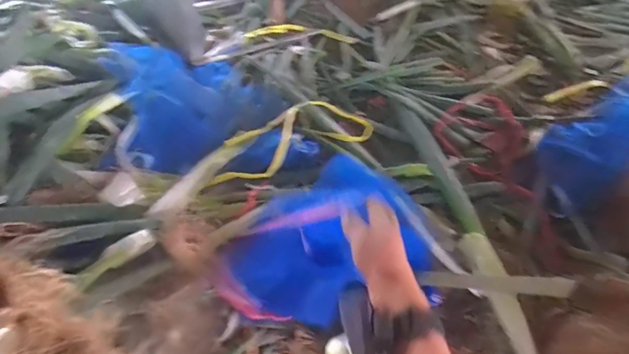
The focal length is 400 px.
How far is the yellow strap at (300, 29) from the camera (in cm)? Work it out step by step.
Edge pixels: (243, 34), (357, 39)
Physical size ≈ 31.8 cm
Apparent size = sqrt((357 - 243)^2 + (39 - 34)^2) = 114 px
Depth = focal length * physical size / apparent size = 400 * 31.8 / 114 = 111.6 cm
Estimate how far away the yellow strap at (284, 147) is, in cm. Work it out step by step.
Edge pixels: (205, 186), (370, 123)
Physical size ≈ 36.4 cm
Apparent size = sqrt((370 - 205)^2 + (186 - 123)^2) = 177 px
Depth = focal length * physical size / apparent size = 400 * 36.4 / 177 = 82.3 cm
